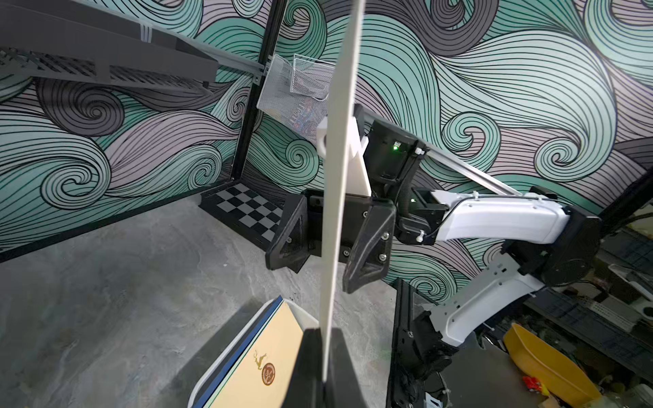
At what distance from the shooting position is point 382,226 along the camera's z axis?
0.669 feet

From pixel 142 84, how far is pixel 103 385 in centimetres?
41.7

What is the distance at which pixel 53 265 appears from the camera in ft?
1.36

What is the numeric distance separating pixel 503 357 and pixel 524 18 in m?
0.88

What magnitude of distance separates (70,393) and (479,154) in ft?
3.02

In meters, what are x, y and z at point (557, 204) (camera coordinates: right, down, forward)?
(0.348, -0.005, 0.338)

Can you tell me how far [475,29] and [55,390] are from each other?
100.5 cm

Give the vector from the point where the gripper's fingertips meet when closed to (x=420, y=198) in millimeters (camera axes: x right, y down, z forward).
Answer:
(140, -62, 231)

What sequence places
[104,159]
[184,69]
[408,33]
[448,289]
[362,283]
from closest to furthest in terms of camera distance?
[362,283], [184,69], [104,159], [408,33], [448,289]

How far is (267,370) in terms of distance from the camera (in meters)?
0.38

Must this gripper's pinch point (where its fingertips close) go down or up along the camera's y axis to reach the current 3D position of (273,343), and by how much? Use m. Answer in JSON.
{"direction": "down", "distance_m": 0.177}

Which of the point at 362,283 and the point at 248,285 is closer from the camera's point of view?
the point at 362,283

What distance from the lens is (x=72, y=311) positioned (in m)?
0.38

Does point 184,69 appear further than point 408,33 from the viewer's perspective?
No

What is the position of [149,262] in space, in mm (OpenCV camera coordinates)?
(-371, 111, 491)

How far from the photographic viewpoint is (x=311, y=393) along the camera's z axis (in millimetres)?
61

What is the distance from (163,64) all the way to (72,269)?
0.39 m

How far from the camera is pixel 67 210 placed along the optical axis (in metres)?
0.47

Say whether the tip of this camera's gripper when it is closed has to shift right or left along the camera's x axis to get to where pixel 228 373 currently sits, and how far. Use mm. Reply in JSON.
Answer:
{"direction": "left", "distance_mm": 137}

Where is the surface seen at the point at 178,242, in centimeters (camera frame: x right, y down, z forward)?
(-35.3, 7.9, 56.0)

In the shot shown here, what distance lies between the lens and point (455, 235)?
333 millimetres

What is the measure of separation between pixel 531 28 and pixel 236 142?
0.88 metres

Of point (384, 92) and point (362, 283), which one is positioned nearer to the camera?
point (362, 283)

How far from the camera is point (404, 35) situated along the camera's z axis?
24.17 inches

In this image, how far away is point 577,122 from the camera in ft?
1.80

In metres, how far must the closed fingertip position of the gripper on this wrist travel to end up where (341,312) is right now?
0.55

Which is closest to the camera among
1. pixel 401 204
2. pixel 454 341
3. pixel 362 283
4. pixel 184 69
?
pixel 362 283
